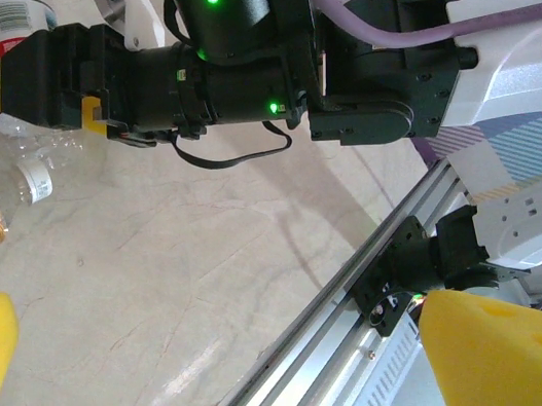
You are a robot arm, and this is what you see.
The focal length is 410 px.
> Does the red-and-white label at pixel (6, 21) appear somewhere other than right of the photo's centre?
yes
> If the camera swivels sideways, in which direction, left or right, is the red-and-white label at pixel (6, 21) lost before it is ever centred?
right
